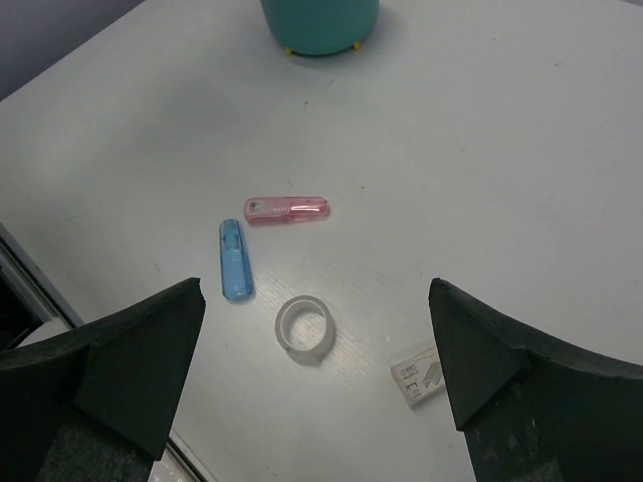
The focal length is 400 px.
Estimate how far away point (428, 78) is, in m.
0.468
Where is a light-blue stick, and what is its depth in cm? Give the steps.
Location: (234, 260)
Edges: (220, 262), (249, 258)
Span in the image = sqrt((249 - 220)^2 + (262 - 258)^2) = 29 px
Real span: about 2.7 cm
Distance = focal length * real span / span in the image = 400 * 2.7 / 29 = 37.2 cm
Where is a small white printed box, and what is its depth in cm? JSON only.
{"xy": [423, 374], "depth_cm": 30.5}
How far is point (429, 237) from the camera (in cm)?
37.4
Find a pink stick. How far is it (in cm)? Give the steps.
Location: (287, 209)
Edges: (243, 212), (328, 206)
Span in the image = sqrt((328 - 243)^2 + (212 - 206)^2) = 85 px
Real span: about 8.6 cm
Distance = focal length * real span / span in the image = 400 * 8.6 / 85 = 40.5 cm
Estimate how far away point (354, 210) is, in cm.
39.7
